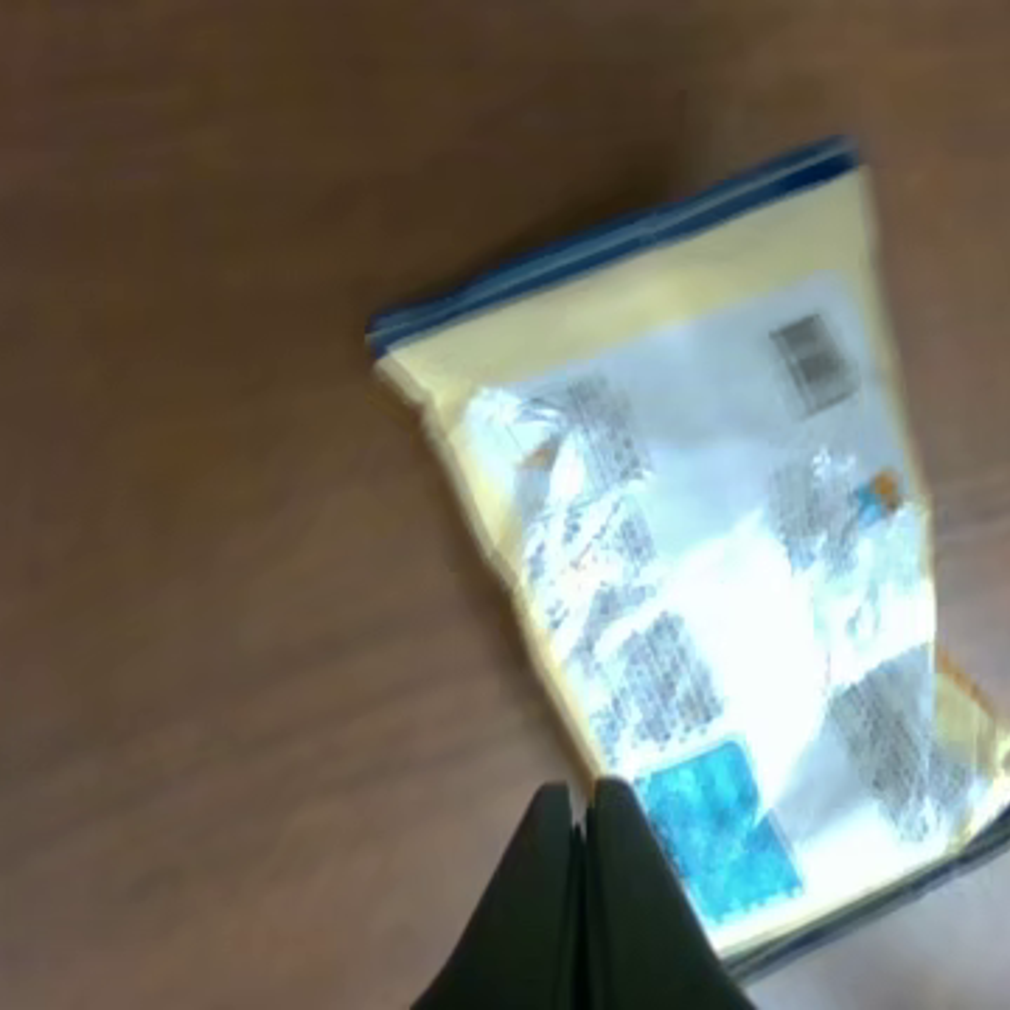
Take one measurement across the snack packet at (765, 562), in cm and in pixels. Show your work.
True size: about 11.9 cm
Opposite edges: (534, 656), (927, 497)
Size in pixels = sqrt((927 - 534)^2 + (656 - 497)^2) = 424 px
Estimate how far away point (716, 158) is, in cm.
28.4
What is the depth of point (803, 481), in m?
0.245
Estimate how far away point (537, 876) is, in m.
0.074
